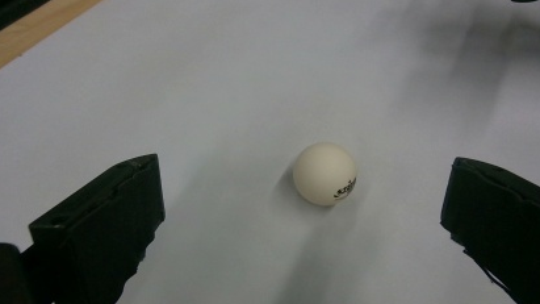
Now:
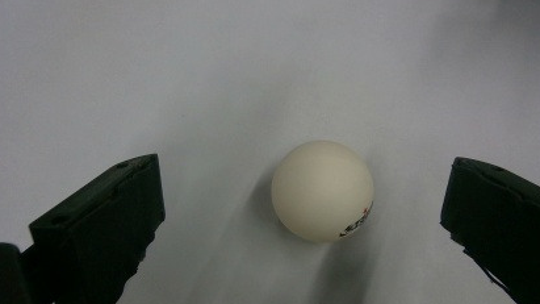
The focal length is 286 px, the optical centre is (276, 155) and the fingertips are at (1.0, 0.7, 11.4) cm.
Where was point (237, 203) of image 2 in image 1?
[268, 186]
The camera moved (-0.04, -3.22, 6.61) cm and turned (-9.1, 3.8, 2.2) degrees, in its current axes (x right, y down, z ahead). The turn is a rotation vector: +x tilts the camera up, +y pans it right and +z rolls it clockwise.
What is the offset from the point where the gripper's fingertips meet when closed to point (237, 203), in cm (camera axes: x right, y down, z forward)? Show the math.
Same point in image 1: (268, 186)
Lens distortion: small
Corrected for the turn = (268, 186) rotated by (9.1, -3.8, -2.2) degrees = (249, 141)
Parallax in y = 141 - 203 = -62 px
Pixels from centre = 141 - 155 = -14 px
Depth = (focal length * move down - pixels from centre * move ahead) / parallax = (286 * (-3.22) - (-14) * 6.61) / (-62) = (-920.92 - (-92.54)) / (-62) = -828.38 / (-62) = 13.4 cm
Right of the camera = (x - centre x) * depth / focal length = (237 - 276) * 13.4 / 286 = -1.8 cm
Down from the camera = (y - centre y) * depth / focal length = (203 - 155) * 13.4 / 286 = 2.2 cm
From the fingertips = (right, down, depth) - fingertips = (-1.8, 2.2, 13.4) - (1.0, 0.7, 11.4) = (-2.8, 1.5, 2.0) cm
Between the fingers? no
